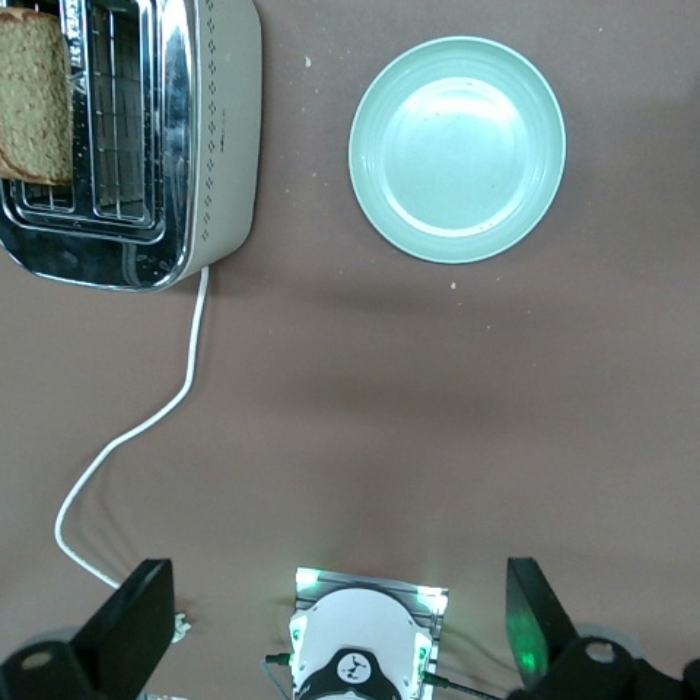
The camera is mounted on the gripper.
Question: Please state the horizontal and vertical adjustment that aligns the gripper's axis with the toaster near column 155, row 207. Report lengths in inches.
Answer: left by 5.8 inches, up by 5.7 inches

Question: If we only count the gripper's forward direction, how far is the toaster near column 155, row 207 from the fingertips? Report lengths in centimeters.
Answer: about 24.6 centimeters

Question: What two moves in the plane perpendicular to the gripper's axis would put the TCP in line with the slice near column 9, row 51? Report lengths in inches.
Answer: left by 8.6 inches, up by 9.2 inches

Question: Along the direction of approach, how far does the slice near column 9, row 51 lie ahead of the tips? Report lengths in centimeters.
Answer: about 20.2 centimeters

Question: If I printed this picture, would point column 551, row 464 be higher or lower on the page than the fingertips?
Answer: higher

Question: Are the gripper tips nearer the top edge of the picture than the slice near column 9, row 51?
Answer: no

